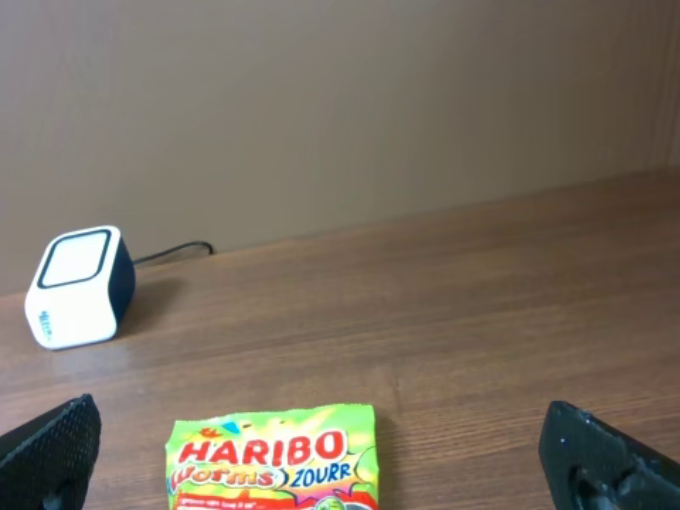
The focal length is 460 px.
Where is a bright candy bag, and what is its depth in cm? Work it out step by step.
Position in the image: (291, 459)
Edge pixels: (167, 456), (376, 456)
Size in the image = 376 - 167 = 209 px
True size ≈ 13.0 cm
Depth = focal length · true size / size in the image = 460 · 13.0 / 209 = 28.6 cm
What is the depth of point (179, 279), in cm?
58.8
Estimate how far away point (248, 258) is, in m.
0.608
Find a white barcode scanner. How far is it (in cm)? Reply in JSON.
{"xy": [84, 284], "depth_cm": 47.6}
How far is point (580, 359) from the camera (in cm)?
34.7
